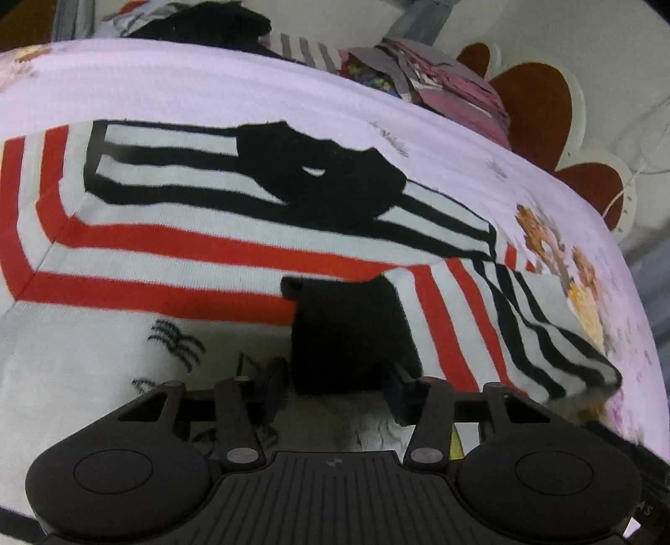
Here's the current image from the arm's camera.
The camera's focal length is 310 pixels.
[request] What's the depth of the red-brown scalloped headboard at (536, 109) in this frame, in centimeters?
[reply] 98.5 cm from the camera.
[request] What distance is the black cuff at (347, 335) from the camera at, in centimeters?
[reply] It's 17.3 cm away.
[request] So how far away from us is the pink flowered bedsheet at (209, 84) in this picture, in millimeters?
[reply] Maybe 253 mm.
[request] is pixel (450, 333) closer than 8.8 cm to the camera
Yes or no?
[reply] no
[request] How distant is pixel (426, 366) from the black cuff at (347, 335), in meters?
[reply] They're about 0.050 m apart.
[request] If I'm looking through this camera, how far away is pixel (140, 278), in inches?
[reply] 5.6 in from the camera.
